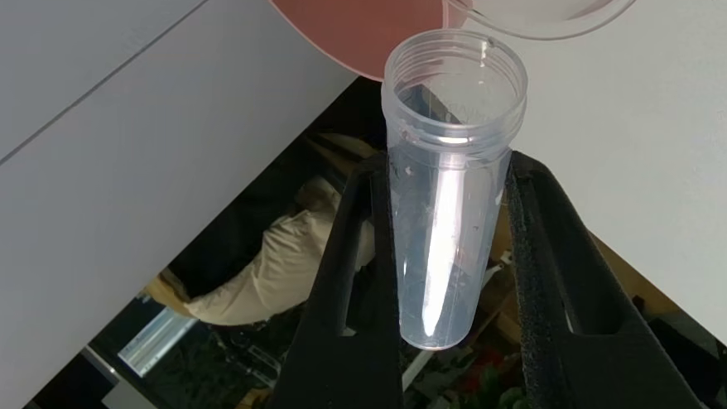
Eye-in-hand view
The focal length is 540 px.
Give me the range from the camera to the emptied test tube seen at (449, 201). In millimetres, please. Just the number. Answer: 122
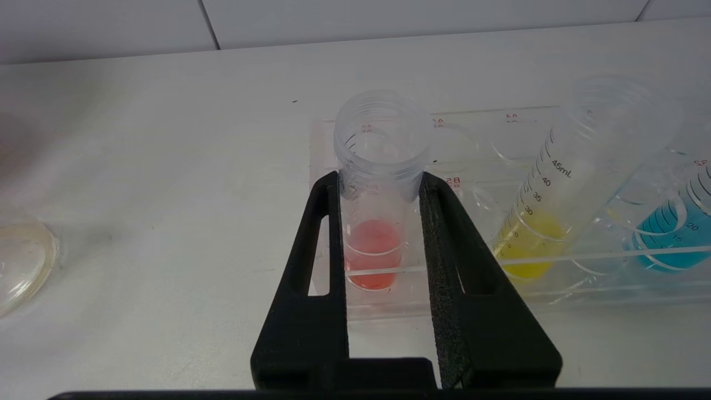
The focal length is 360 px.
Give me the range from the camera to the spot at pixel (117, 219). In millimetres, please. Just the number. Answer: 242
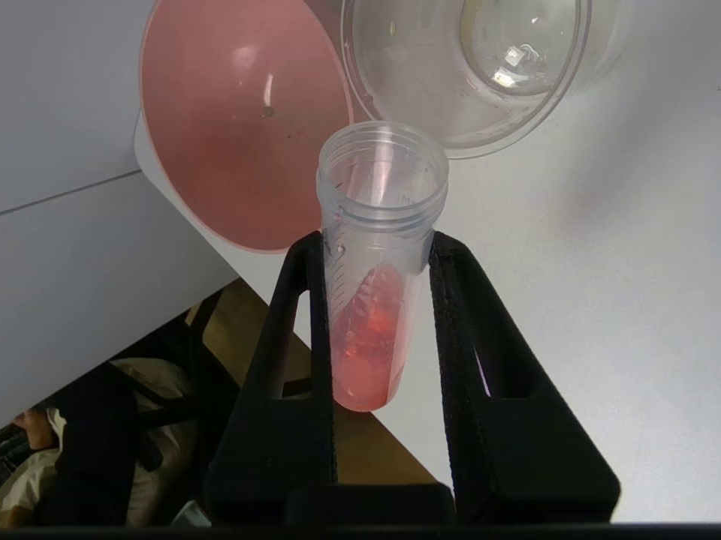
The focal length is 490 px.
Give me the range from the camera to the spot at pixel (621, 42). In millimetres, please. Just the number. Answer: 221
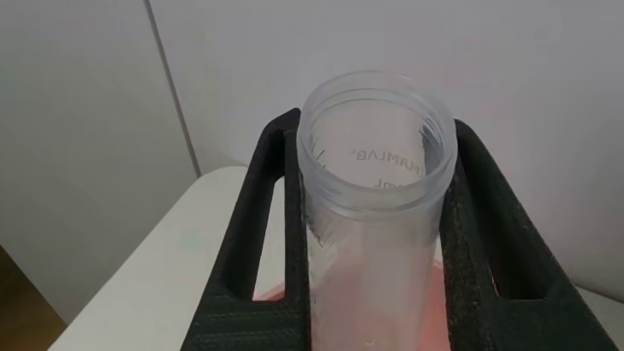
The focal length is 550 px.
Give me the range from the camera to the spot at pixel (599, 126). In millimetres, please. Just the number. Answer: 209
